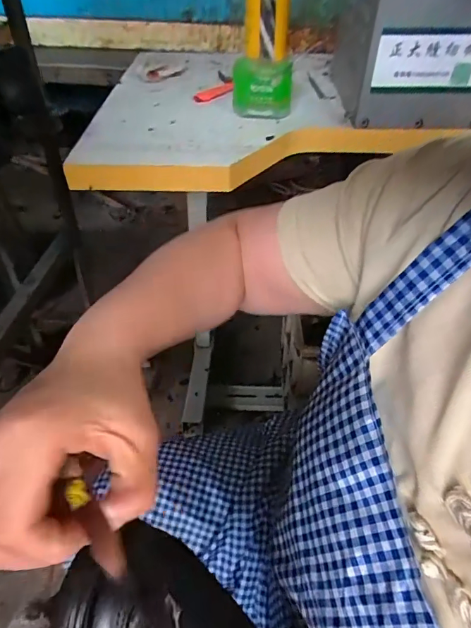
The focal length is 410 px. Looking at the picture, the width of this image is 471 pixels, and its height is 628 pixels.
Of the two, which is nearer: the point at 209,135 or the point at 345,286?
the point at 345,286

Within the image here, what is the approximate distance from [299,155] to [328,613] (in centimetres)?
58.8

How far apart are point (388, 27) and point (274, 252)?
15.00 inches

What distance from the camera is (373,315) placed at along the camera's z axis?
26.3 centimetres

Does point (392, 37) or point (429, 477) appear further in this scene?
point (392, 37)

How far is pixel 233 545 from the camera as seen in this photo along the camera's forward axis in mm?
468

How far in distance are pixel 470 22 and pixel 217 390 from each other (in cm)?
96.2

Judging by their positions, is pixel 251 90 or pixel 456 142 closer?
pixel 456 142

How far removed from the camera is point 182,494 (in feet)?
1.59

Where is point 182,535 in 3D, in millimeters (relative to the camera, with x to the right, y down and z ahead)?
(-61, 251, 472)

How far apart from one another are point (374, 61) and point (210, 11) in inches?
28.36

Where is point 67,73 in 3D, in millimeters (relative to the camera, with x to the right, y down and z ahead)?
(-413, -591, 1018)

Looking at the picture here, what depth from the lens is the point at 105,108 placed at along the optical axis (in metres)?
0.73

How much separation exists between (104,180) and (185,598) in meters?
0.50

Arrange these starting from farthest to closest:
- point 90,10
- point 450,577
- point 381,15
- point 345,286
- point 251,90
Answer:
point 90,10 → point 251,90 → point 381,15 → point 345,286 → point 450,577

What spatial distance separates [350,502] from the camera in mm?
249

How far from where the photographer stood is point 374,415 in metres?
0.24

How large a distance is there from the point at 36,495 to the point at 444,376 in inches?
7.79

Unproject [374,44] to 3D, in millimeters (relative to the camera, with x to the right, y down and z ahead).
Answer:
(186, -359, 553)

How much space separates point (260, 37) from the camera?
2.753 feet

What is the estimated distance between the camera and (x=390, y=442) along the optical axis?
0.754ft

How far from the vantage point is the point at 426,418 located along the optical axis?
211 mm

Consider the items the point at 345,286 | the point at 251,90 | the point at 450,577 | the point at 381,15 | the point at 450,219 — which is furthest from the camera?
the point at 251,90
